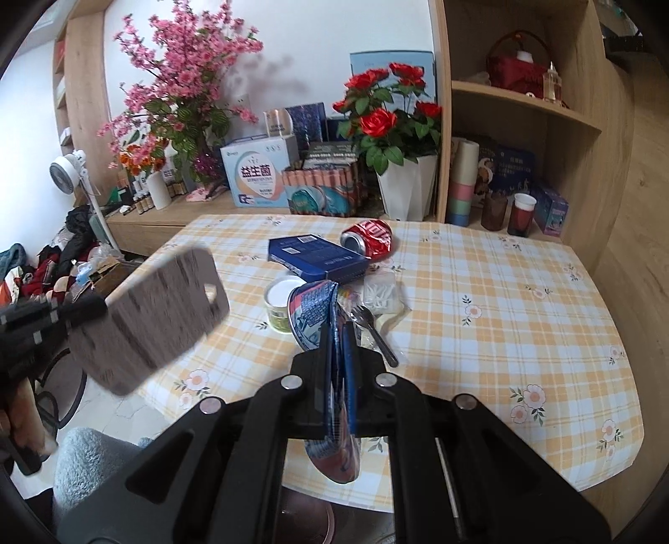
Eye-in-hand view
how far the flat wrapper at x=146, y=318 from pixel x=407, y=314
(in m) They're about 0.351 m apart.
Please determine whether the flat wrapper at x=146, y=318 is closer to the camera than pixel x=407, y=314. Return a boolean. true
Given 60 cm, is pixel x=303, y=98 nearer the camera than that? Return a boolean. false
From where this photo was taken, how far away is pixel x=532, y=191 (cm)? 65.6 cm from the camera.
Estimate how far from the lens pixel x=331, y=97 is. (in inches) Looks like 32.0 in.
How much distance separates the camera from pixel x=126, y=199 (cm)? 128.0 cm.
